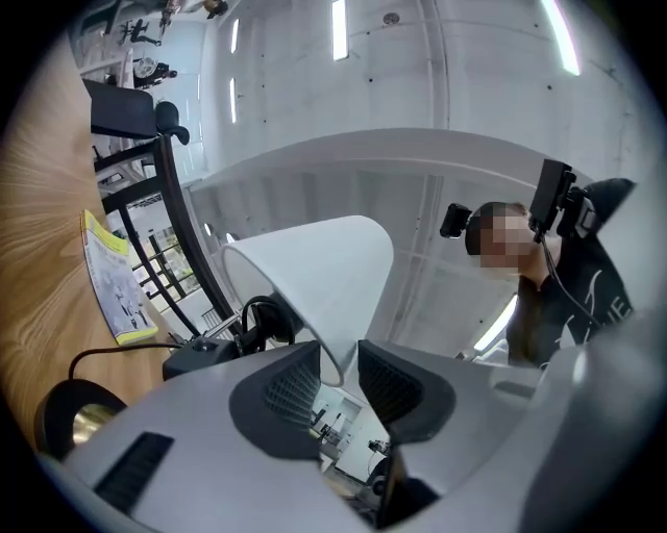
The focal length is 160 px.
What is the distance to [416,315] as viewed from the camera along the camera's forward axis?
2917 millimetres

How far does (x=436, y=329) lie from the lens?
9.091 ft

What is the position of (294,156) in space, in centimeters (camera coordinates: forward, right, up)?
(143.3, -42.0, 114.6)

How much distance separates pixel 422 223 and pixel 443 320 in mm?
1911

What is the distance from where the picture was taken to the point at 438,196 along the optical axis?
1.704 meters

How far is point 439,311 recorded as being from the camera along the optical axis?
256.5cm

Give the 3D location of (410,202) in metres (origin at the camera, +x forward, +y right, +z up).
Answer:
(1.932, 1.020, 0.859)

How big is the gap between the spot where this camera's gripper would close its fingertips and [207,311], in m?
8.342

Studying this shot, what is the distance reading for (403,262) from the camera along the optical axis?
2.556m

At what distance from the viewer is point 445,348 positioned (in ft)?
9.174

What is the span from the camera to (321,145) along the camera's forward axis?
3.956 ft

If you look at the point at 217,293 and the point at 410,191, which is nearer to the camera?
the point at 217,293

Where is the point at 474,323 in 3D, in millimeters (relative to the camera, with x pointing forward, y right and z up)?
(2178, 2502, -1030)

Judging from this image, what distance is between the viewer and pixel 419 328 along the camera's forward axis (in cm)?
300.9

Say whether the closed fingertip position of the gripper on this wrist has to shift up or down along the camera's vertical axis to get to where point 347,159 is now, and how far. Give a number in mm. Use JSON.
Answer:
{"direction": "up", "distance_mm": 934}

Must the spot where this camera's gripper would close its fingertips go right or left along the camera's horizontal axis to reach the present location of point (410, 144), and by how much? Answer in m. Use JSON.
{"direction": "right", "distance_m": 0.502}

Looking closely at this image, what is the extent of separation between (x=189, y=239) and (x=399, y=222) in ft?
7.827

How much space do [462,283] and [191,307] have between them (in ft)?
28.899

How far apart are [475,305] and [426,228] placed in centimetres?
157.3

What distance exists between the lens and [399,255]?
2.546 metres

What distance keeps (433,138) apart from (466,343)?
350.8 centimetres

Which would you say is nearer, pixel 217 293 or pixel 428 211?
pixel 217 293

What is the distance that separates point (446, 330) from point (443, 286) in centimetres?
106.5

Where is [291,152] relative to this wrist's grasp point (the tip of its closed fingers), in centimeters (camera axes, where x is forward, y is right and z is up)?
(131.4, -46.4, 125.2)

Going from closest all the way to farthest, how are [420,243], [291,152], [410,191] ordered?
[291,152] → [410,191] → [420,243]

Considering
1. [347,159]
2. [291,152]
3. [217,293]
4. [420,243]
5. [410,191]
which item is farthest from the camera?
[420,243]

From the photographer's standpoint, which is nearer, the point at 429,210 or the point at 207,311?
the point at 429,210
